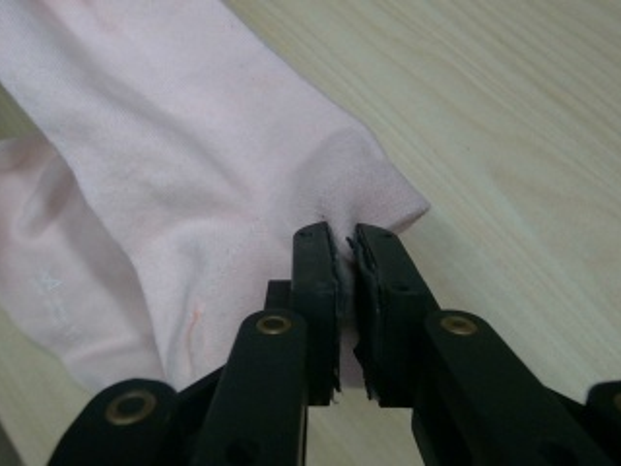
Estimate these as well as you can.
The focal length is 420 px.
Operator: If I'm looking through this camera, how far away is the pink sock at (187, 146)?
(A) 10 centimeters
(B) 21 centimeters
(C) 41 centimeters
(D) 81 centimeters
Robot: (A) 10 centimeters
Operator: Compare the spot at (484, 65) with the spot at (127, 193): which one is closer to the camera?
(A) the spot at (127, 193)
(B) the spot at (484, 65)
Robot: (A) the spot at (127, 193)
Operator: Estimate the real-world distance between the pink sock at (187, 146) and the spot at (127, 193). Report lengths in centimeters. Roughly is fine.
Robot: 2 centimeters.
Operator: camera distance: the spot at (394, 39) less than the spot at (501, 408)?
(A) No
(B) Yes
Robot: (A) No
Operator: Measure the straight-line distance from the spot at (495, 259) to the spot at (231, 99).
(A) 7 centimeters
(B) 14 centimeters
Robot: (B) 14 centimeters
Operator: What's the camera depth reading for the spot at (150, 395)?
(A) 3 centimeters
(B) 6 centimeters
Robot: (B) 6 centimeters
